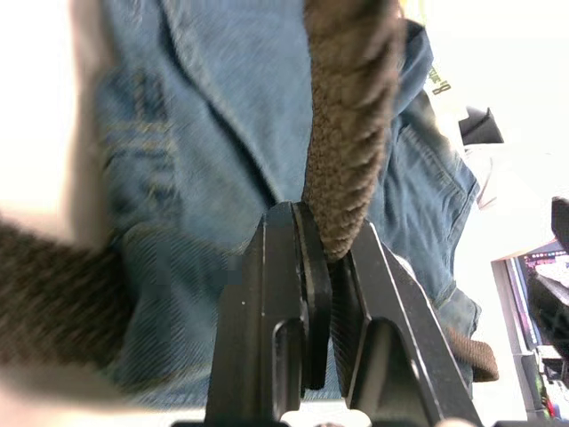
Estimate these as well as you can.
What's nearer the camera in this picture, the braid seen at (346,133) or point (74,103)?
The braid seen at (346,133).
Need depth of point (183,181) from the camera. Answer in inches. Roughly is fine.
Approx. 5 inches.
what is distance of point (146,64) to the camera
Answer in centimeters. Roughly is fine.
Approx. 13 centimeters.
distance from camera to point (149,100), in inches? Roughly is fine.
Approx. 5 inches.
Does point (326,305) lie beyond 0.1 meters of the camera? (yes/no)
No.
